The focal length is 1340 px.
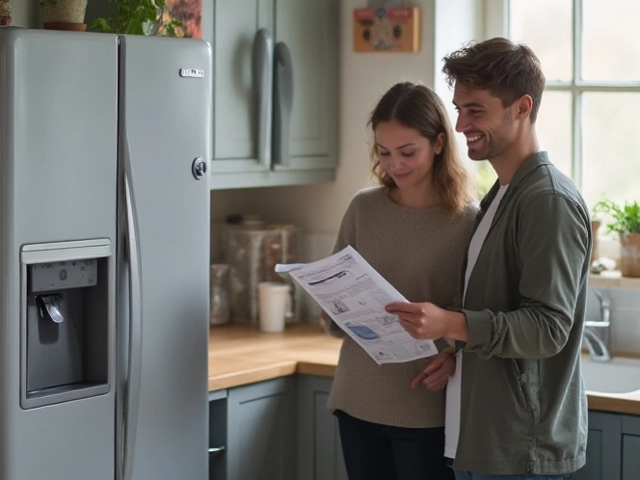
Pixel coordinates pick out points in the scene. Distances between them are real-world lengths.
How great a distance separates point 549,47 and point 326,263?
1.68 m

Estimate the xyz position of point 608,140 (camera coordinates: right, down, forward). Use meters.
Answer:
(0.90, -0.31, 4.19)

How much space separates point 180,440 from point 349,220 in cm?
69

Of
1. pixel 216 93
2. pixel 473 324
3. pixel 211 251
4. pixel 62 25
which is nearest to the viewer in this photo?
pixel 473 324

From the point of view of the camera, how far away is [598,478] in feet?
10.9

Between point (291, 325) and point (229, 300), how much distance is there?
22cm

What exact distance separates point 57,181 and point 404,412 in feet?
3.12

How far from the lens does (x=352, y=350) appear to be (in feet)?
10.5

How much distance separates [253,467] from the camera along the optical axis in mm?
3690

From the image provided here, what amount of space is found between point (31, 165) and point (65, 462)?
0.67 meters

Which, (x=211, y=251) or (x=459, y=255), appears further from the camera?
(x=211, y=251)

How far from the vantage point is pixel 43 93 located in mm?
2874

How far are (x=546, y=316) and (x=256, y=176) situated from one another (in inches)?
62.2

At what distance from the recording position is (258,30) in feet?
13.3

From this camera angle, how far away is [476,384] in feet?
9.29

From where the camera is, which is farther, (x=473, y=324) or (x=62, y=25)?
(x=62, y=25)

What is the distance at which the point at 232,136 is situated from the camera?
13.1 feet

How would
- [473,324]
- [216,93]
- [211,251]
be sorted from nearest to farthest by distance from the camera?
[473,324]
[216,93]
[211,251]

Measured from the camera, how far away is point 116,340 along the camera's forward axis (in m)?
3.11

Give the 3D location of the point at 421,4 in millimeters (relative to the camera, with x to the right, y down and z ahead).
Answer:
(318, -738, 4206)

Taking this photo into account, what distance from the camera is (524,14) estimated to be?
433 centimetres

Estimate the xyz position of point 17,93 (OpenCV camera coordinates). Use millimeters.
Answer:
(-638, -308, 2817)

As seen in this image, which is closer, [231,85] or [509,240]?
[509,240]
